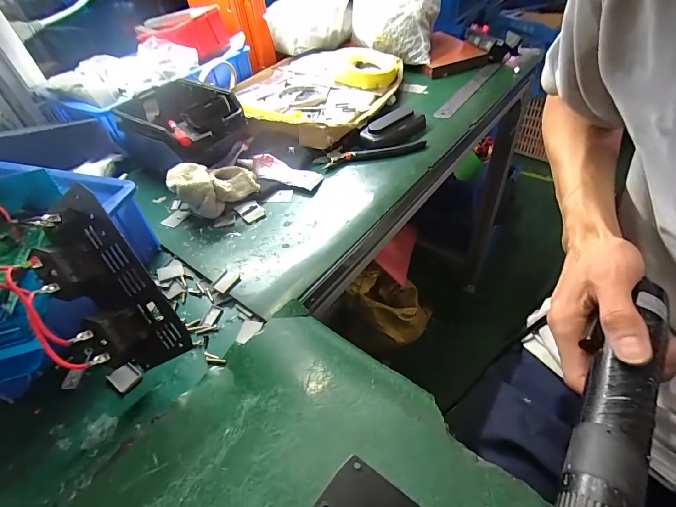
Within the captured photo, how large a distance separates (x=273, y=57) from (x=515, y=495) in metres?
0.75

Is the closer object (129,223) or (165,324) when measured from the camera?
(165,324)

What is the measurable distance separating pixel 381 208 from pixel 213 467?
287mm

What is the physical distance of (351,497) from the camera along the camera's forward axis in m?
0.19

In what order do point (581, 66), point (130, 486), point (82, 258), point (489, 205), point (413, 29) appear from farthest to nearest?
point (489, 205), point (413, 29), point (581, 66), point (82, 258), point (130, 486)

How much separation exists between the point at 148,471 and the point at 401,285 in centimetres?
91.5

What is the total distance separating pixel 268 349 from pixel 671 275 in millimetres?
333

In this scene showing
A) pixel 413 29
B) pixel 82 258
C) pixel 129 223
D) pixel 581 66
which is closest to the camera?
pixel 82 258

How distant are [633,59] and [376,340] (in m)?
0.87

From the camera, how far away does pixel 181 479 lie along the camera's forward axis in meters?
0.23

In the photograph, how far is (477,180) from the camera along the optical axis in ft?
3.29

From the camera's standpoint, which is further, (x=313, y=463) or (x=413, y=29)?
(x=413, y=29)

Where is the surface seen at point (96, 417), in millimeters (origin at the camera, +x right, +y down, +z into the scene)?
(-180, 122, 264)

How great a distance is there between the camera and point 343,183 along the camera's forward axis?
1.481 feet

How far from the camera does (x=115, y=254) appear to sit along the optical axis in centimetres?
25.6

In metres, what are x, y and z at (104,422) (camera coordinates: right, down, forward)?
(-0.172, 0.124, 0.261)

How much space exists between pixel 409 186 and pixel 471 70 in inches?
14.67

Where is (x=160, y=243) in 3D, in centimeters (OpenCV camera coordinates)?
(-19.3, -1.1, 38.5)

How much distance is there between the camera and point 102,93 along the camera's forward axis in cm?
46.7

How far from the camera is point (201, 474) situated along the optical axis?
0.23 m

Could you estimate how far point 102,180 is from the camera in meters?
0.34

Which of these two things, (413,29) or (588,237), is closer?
(588,237)

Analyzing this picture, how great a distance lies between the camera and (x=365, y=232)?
37.9 centimetres
